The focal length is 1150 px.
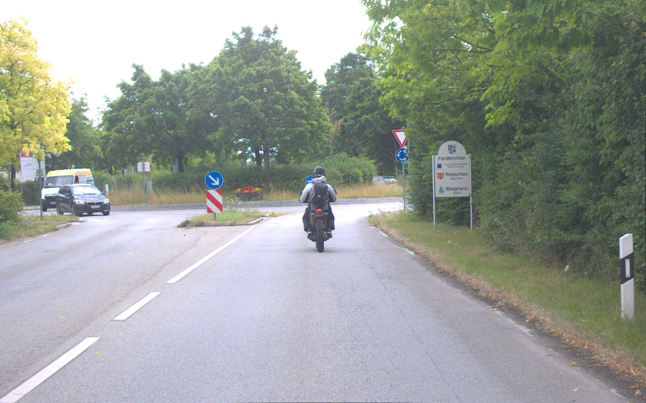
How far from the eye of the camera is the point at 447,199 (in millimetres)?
35629

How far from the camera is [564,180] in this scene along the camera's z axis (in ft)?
60.0

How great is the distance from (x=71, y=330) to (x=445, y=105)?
815 inches

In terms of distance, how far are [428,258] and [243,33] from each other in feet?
143

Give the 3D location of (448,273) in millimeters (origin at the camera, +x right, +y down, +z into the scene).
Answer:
(2052, 1220, 18542)

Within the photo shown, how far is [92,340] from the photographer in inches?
415

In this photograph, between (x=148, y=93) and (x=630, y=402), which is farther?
(x=148, y=93)

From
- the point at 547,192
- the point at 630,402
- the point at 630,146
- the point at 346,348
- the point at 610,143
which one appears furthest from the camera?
the point at 547,192

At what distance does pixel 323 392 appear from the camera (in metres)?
8.20

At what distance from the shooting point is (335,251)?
24115mm

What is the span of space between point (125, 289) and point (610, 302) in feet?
21.1

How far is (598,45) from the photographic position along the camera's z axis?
1508 centimetres

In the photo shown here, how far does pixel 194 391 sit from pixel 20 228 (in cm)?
2436

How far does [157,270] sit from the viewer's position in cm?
1901

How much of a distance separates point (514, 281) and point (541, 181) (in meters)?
4.44

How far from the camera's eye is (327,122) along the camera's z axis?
204ft

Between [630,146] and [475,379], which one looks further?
[630,146]

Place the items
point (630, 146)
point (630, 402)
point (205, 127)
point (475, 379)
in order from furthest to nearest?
point (205, 127), point (630, 146), point (475, 379), point (630, 402)

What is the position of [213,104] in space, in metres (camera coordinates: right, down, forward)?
(-5.90, -5.04, 63.18)

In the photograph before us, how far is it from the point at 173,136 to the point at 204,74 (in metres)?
9.37

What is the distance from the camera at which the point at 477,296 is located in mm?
15027

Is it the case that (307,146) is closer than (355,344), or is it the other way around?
(355,344)

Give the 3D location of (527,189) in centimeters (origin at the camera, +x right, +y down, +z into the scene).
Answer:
(393, -15, 2193)
